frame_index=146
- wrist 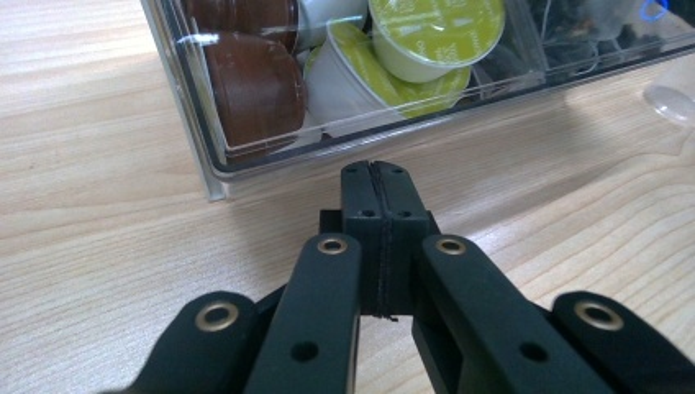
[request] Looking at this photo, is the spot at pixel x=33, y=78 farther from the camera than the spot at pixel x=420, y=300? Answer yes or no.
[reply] yes
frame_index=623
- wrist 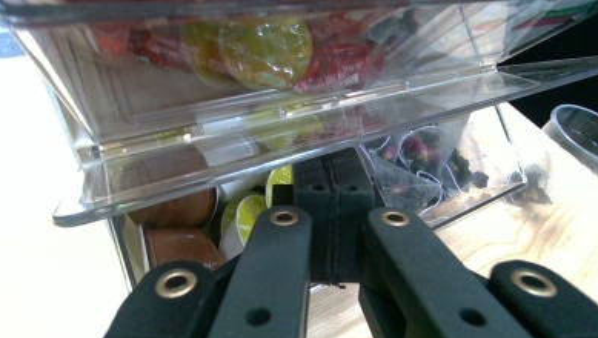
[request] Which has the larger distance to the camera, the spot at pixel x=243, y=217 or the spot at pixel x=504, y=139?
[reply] the spot at pixel x=504, y=139
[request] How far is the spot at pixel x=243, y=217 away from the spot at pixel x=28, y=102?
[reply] 259 mm
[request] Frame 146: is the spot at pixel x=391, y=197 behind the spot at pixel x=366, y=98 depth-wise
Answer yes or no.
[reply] no
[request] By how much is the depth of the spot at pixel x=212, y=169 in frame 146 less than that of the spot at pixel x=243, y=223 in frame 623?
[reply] 72 mm
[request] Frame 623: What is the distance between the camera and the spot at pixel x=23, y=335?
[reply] 190 mm
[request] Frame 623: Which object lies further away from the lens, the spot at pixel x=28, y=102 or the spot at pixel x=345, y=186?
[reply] the spot at pixel x=28, y=102
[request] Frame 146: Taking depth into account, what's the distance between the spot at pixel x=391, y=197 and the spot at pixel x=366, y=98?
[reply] 43 mm
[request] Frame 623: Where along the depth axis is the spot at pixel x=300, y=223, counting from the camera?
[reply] 77 mm
